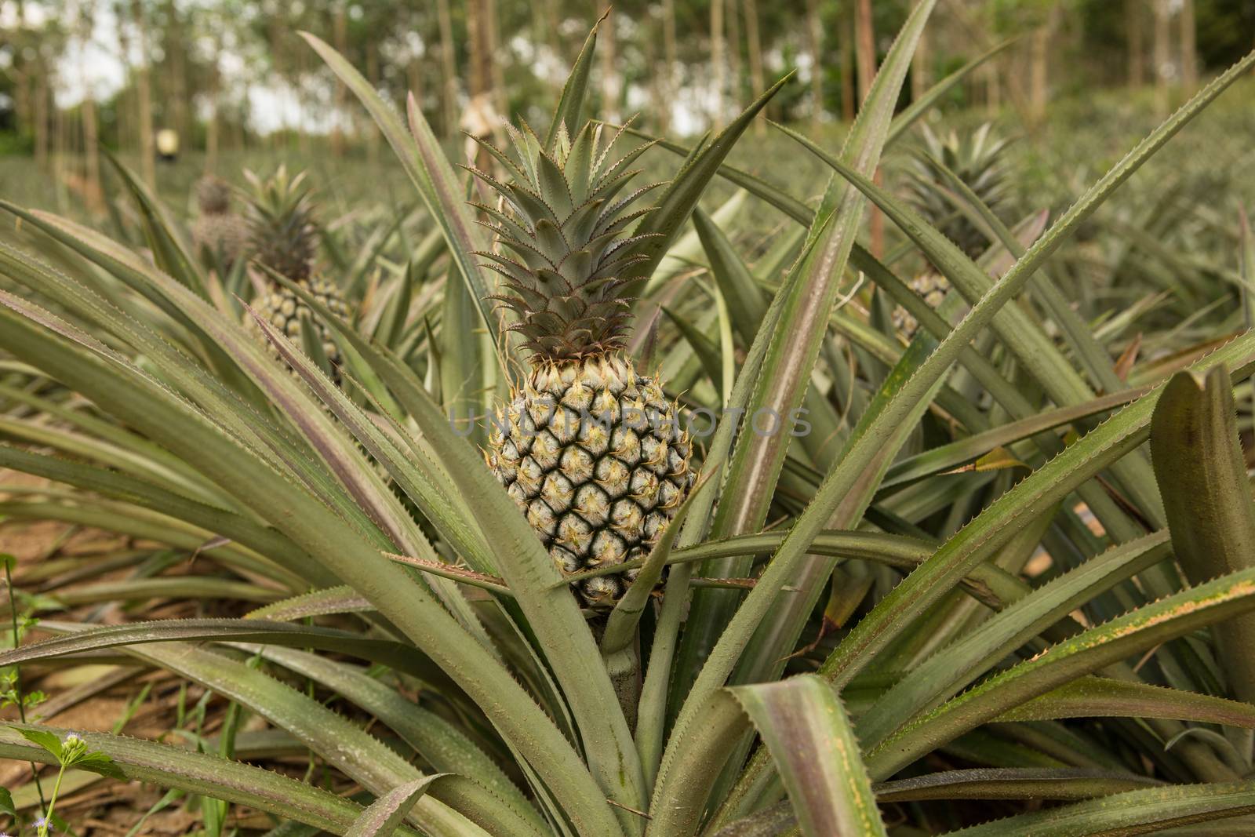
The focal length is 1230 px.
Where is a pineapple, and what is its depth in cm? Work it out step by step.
Location: (581, 364)
Endpoints: (558, 134), (612, 605)
Apparent span = sqrt((612 - 558)^2 + (605 - 134)^2) = 474 px
Real span: about 29.4 cm
Distance = focal length * real span / apparent span = 1230 * 29.4 / 474 = 76.3 cm
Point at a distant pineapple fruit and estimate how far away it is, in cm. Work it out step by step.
Location: (941, 211)
Endpoints: (911, 336), (976, 128)
Apparent span = sqrt((976 - 911)^2 + (336 - 128)^2) = 218 px
Real span: about 25.9 cm
Distance = focal length * real span / apparent span = 1230 * 25.9 / 218 = 146.1 cm
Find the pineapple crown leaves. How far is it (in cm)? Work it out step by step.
Location: (565, 238)
Endpoints: (560, 127), (572, 358)
Apparent span = sqrt((572 - 560)^2 + (358 - 127)^2) = 231 px
Real span: about 14.3 cm
Distance = focal length * real span / apparent span = 1230 * 14.3 / 231 = 76.1 cm
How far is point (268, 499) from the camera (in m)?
0.568
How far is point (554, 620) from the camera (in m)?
0.657
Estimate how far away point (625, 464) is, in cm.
76.3
